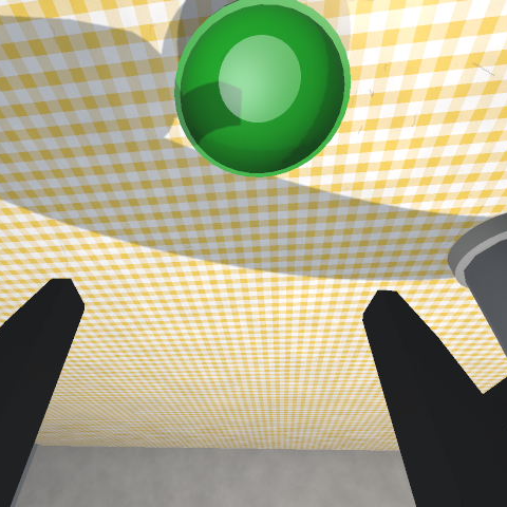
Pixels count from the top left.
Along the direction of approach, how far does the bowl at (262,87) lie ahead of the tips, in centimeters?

The bowl at (262,87) is 14.1 centimeters ahead.

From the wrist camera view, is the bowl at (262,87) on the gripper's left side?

no

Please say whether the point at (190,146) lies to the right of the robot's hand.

no

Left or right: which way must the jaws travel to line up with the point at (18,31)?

Pretty sure it's left.

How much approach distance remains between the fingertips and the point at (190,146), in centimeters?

14.7 centimeters or so.

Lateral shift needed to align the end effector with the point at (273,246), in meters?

Just about 0.039 meters to the right.

